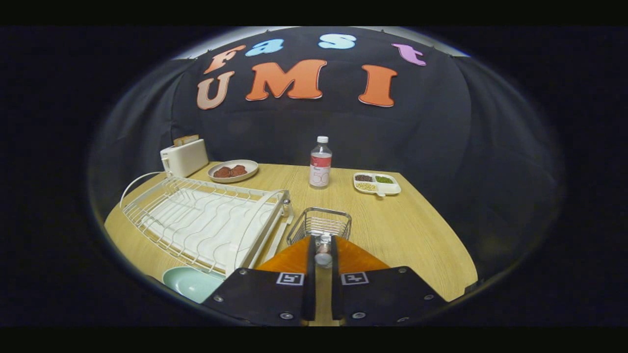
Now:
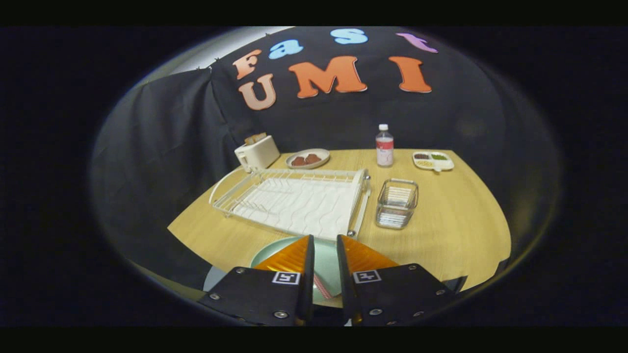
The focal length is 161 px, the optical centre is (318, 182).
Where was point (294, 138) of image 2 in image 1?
[227, 145]
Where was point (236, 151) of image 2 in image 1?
[162, 151]
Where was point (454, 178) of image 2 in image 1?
[400, 204]
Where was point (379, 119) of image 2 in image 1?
[324, 132]
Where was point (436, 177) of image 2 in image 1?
[379, 203]
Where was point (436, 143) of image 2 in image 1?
[383, 164]
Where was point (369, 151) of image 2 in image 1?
[303, 168]
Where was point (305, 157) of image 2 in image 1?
[231, 168]
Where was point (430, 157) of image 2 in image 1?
[373, 179]
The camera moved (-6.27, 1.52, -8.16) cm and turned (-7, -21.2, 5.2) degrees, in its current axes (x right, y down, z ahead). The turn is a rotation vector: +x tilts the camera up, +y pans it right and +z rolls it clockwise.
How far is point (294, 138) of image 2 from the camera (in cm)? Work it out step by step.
In image 1: (227, 145)
Lens distortion: too large to triangulate
Estimated depth ≈ 81.4 cm
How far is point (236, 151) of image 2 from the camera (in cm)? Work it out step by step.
In image 1: (162, 151)
Lens distortion: too large to triangulate
Estimated depth ≈ 62.8 cm
